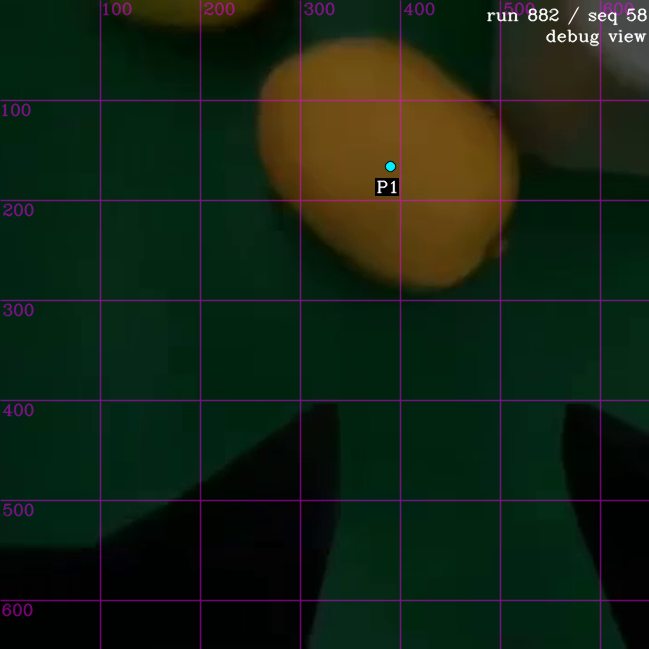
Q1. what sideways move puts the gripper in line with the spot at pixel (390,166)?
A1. 14 millimeters left

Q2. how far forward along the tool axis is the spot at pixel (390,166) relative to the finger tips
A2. 53 millimeters

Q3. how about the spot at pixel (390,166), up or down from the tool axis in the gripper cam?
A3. Up

